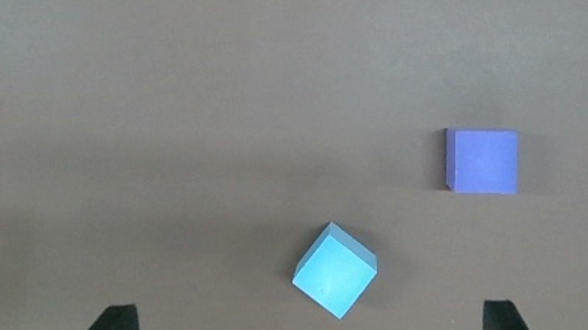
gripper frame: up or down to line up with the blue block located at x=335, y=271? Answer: To aim directly at the blue block located at x=335, y=271, the end effector must shift, in its own frame, down.
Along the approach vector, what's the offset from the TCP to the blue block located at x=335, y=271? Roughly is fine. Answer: The gripper's remaining advance to be level with the blue block located at x=335, y=271 is 0.38 meters.
